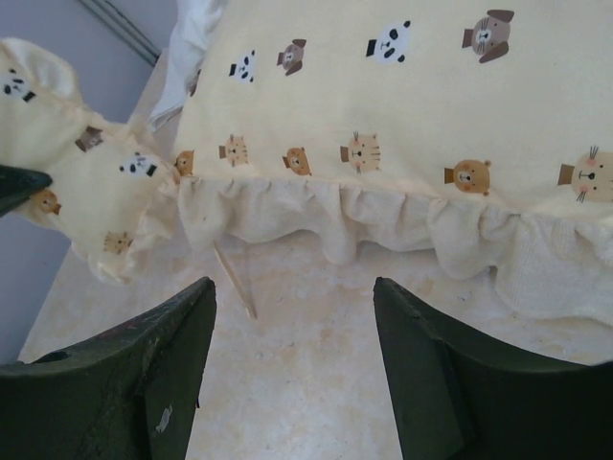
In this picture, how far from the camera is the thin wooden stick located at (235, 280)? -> Around 47.2 centimetres
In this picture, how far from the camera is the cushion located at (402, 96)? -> Around 24.8 centimetres
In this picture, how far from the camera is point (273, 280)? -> Around 44.8 centimetres
